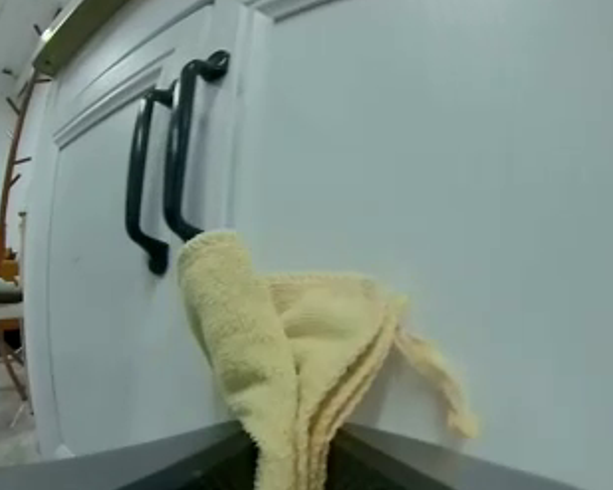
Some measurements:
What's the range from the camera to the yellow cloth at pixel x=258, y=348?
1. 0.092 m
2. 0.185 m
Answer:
1
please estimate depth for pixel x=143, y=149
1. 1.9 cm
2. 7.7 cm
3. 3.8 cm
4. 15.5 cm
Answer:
4
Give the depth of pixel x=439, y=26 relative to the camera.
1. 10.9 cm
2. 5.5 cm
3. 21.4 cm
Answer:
1
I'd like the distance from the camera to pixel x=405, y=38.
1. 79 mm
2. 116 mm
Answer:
2
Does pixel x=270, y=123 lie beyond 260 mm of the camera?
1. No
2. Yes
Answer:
1
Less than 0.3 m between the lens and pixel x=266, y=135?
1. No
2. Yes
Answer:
2
